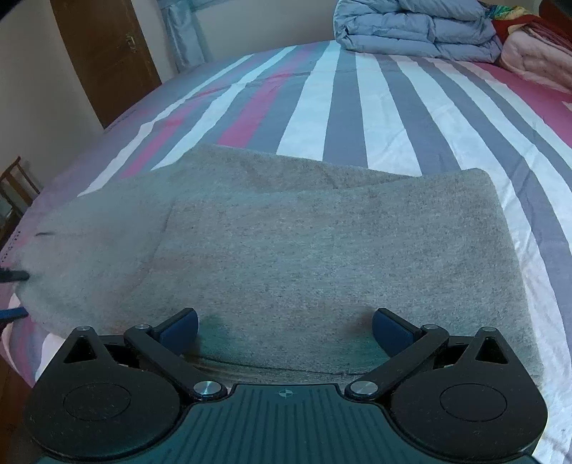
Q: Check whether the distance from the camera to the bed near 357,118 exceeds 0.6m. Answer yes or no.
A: No
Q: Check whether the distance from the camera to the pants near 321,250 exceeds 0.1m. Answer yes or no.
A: Yes
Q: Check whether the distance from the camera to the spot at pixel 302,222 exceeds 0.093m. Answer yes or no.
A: Yes
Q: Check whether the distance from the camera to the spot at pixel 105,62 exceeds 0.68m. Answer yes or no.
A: Yes
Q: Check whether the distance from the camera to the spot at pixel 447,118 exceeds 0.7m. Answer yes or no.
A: No
